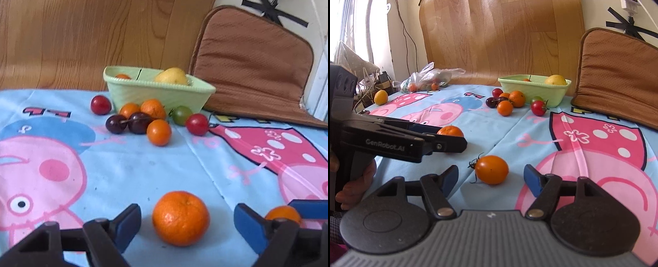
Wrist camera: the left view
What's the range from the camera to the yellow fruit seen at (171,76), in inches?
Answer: Around 16.3 in.
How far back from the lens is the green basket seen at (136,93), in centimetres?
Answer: Approximately 31.0 cm.
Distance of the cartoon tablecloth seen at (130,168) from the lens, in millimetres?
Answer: Its depth is about 218 mm.
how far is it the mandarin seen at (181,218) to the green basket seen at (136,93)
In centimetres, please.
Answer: It comes to 21.2 cm.
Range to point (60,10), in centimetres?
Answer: Estimated at 38.2 cm.
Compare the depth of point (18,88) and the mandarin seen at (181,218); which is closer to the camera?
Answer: The mandarin seen at (181,218) sits closer.
